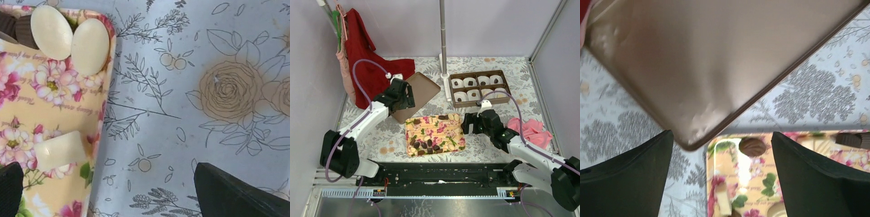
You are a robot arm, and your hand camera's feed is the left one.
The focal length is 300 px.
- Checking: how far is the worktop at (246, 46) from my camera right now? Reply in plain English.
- The camera is 0.21m from the worktop at (246, 46).
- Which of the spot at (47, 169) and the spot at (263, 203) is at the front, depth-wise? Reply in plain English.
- That's the spot at (263, 203).
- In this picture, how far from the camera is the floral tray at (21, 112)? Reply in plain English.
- Roughly 0.23m.
